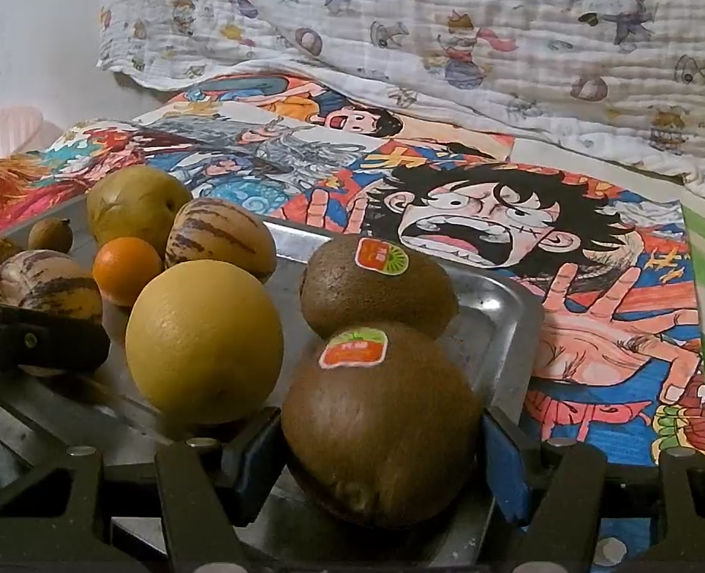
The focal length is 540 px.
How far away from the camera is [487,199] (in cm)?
37.5

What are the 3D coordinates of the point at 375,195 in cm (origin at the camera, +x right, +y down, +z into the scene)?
(1.6, -6.4, 38.6)

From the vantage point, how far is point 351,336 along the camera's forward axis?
13.3 cm

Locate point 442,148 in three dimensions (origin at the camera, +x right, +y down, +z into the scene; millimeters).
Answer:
(81, -127, 487)

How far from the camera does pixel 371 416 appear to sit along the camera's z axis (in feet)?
0.382

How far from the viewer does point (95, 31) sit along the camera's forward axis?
2.570ft

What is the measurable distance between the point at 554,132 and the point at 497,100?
0.065 meters

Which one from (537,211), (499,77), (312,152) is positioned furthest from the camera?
(499,77)

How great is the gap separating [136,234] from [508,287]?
186 mm

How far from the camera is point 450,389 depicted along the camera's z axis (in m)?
0.124

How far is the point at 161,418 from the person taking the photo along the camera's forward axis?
18.8 cm

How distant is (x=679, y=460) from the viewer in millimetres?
78

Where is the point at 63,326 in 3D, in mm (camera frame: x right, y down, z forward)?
(-94, 13, 161)

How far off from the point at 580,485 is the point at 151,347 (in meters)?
0.137

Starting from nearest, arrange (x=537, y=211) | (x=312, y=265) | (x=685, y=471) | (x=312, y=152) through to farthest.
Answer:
(x=685, y=471)
(x=312, y=265)
(x=537, y=211)
(x=312, y=152)

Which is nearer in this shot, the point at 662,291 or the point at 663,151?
the point at 662,291

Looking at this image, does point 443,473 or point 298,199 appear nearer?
point 443,473

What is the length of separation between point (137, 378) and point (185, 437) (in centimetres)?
2.7

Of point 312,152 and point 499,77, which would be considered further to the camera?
point 499,77

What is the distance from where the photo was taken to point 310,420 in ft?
0.396

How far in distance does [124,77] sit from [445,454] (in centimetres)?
87.3

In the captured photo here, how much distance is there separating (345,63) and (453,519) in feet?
1.764

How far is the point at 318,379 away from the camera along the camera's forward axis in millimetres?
126
